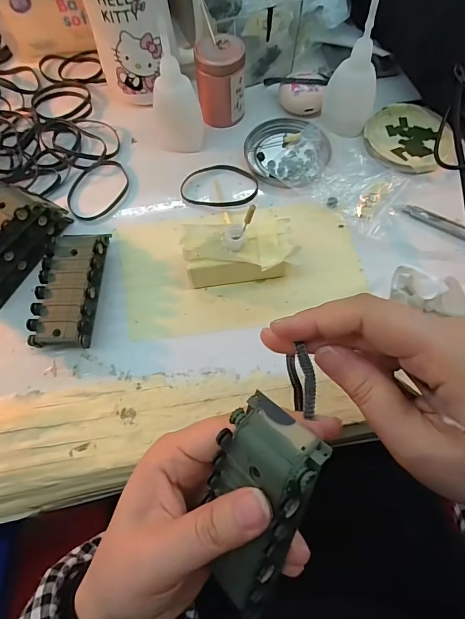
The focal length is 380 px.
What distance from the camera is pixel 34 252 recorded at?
31.1 centimetres

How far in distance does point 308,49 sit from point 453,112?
0.17m

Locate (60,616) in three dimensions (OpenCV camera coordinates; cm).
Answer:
(-8.6, 15.3, 19.0)

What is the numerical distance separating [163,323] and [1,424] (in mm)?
132

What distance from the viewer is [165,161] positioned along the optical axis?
0.36 m

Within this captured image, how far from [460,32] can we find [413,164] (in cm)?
10.8

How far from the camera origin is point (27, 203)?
293 millimetres

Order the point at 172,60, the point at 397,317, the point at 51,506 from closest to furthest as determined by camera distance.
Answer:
the point at 397,317 → the point at 51,506 → the point at 172,60

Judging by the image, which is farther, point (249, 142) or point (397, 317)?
point (249, 142)

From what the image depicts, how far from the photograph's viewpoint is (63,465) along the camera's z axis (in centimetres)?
25.6

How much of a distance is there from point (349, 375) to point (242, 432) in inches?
2.24

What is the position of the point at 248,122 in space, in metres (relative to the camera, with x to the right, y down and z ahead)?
(0.016, -0.190, 0.386)

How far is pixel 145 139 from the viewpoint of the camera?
379mm

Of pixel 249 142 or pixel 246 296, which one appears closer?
pixel 246 296

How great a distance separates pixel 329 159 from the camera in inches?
13.81

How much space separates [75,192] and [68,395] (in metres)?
0.19

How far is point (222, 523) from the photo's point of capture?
0.15 m

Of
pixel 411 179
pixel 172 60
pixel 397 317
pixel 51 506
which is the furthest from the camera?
pixel 411 179

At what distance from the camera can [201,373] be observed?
0.923 feet

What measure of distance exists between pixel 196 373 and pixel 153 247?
117 millimetres

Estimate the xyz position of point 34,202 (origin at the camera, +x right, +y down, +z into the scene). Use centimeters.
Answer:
(-15.5, -8.4, 29.7)

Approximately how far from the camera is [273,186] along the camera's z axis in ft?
1.13
